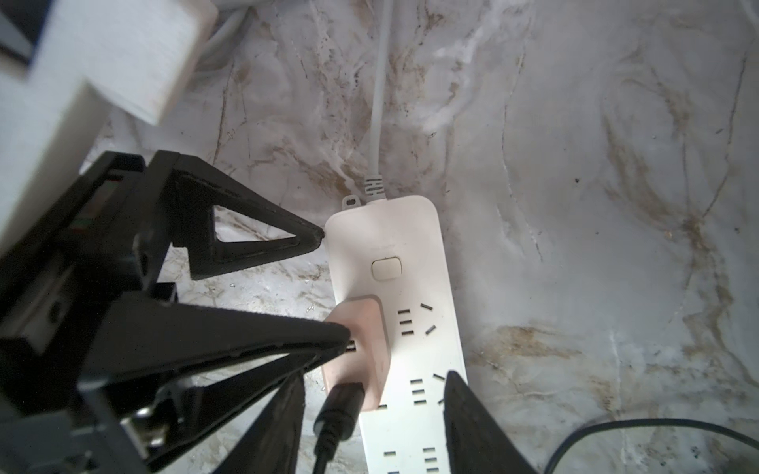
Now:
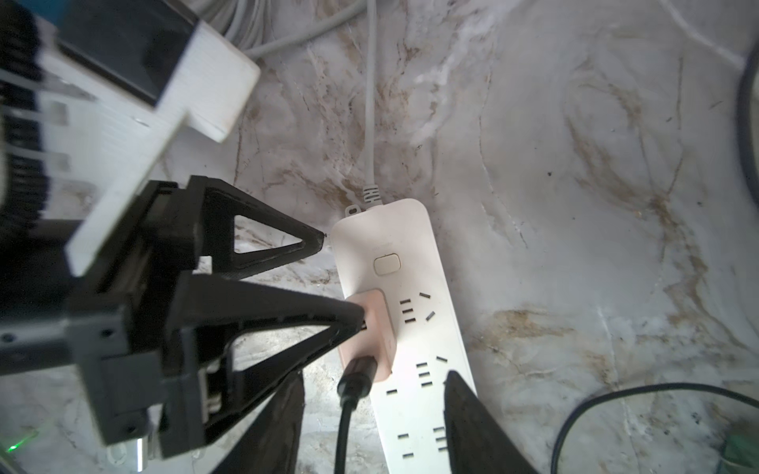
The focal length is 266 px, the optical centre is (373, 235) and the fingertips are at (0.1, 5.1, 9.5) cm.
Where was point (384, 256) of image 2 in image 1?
[383, 259]
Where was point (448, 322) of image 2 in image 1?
[450, 338]
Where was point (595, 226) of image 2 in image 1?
[619, 244]
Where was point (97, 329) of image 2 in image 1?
out of view
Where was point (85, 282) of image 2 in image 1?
out of view
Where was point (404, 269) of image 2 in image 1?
[406, 275]
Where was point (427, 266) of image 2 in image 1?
[431, 274]
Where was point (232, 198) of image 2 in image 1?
[207, 185]
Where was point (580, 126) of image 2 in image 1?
[619, 128]
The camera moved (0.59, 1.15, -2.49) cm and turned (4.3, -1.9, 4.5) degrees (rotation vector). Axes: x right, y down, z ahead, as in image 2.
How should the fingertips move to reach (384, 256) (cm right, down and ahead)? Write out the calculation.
Match in image 1: (383, 259)
Lens distortion: small
Corrected for the turn = (383, 259) rotated by (-4.3, 1.9, -4.5) degrees = (395, 278)
Parallax in y = 278 - 256 = 22 px
Pixels from centre = 278 - 235 = 43 px
Depth = (focal length * move down - pixels from centre * move ahead) / parallax = (266 * 1.15 - 43 * (-2.49)) / 22 = (305.9 - (-107.07)) / 22 = 412.97 / 22 = 18.8 cm
Right of the camera = (x - centre x) * depth / focal length = (384 - 373) * 18.8 / 266 = 0.8 cm
Down from the camera = (y - centre y) * depth / focal length = (256 - 235) * 18.8 / 266 = 1.5 cm
From the fingertips = (right, down, depth) - fingertips = (0.8, 1.5, 18.8) - (0.1, 5.1, 9.5) = (0.7, -3.6, 9.3) cm
Between the fingers? no
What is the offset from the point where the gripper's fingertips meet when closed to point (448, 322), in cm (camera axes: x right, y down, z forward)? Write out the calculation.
Match in image 1: (450, 338)
Lens distortion: small
Corrected for the turn = (450, 338) rotated by (-4.3, 1.9, -4.5) degrees = (471, 356)
Parallax in y = 356 - 322 = 34 px
Pixels from centre = 356 - 235 = 121 px
Depth = (focal length * move down - pixels from centre * move ahead) / parallax = (266 * 1.15 - 121 * (-2.49)) / 34 = (305.9 - (-301.29)) / 34 = 607.19 / 34 = 17.9 cm
Right of the camera ~ 5.0 cm
Down from the camera ~ 5.5 cm
From the fingertips = (right, down, depth) - fingertips = (5.0, 5.5, 17.9) - (0.1, 5.1, 9.5) = (4.9, 0.4, 8.4) cm
Between the fingers? no
